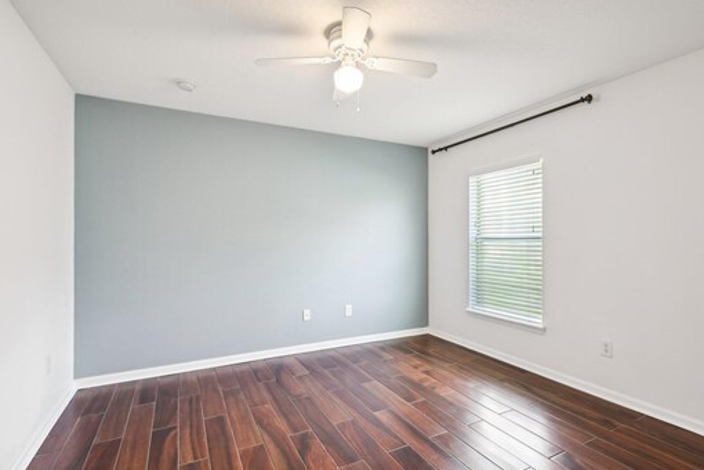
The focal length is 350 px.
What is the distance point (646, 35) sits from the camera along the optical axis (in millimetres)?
2009

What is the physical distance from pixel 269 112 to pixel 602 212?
2.95 metres

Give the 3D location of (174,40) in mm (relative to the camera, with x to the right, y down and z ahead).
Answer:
(-1062, -1167, 2179)

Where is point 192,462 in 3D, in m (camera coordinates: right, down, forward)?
(-0.86, 1.23, 1.93)

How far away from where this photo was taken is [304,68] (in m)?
2.48

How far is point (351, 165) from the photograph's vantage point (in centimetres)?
409

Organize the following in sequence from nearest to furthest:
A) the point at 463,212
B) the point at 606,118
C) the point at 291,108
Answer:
the point at 606,118
the point at 291,108
the point at 463,212

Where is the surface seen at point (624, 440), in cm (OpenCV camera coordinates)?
(163, 122, 204)

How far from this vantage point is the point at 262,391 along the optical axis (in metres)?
2.81

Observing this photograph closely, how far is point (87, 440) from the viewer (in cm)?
217

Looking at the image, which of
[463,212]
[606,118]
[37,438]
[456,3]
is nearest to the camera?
[456,3]

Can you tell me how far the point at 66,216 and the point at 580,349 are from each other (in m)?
4.17

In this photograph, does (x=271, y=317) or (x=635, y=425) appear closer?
(x=635, y=425)

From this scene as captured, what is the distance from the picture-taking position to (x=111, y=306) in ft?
9.99

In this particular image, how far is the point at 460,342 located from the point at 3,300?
12.5ft

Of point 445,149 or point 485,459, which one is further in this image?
point 445,149

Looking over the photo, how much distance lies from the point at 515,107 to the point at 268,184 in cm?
247

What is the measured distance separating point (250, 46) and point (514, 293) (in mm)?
3069

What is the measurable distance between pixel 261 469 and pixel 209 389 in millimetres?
1237

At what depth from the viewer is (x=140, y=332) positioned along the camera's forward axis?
10.3 feet

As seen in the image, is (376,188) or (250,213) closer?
(250,213)

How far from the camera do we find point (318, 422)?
2339 mm

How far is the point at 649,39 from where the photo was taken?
6.72ft
